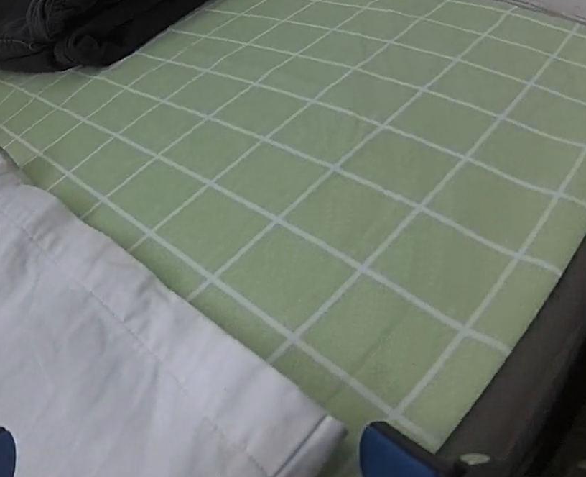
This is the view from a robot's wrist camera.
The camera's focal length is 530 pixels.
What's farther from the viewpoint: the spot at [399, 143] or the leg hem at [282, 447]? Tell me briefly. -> Farther: the spot at [399, 143]
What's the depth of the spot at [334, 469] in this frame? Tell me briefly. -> About 5.7 inches from the camera.
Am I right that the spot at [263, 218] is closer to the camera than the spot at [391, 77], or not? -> Yes.
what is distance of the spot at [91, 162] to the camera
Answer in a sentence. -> Its depth is about 11.5 inches.
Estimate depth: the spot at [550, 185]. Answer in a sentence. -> I'd estimate 7.9 inches.
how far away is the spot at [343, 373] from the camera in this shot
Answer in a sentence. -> It's roughly 6.6 inches from the lens.
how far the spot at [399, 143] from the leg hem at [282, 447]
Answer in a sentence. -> I'd say 6.0 inches.
